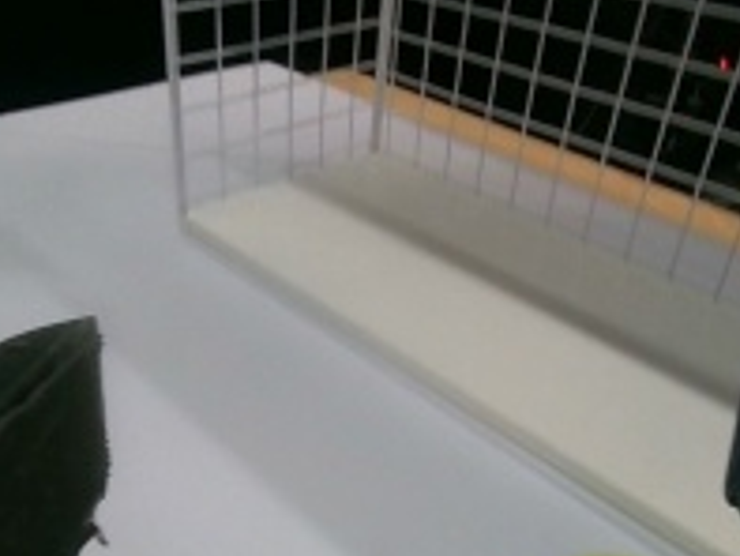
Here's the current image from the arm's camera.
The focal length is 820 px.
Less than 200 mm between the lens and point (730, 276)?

no

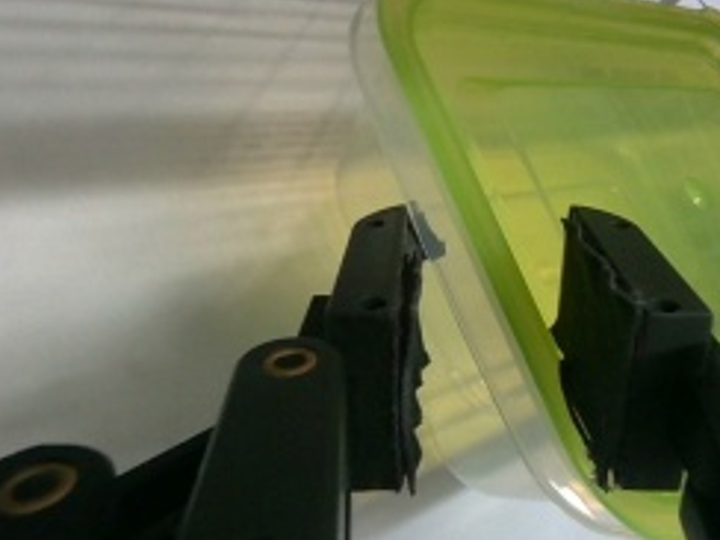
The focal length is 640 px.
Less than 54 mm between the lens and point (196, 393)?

no

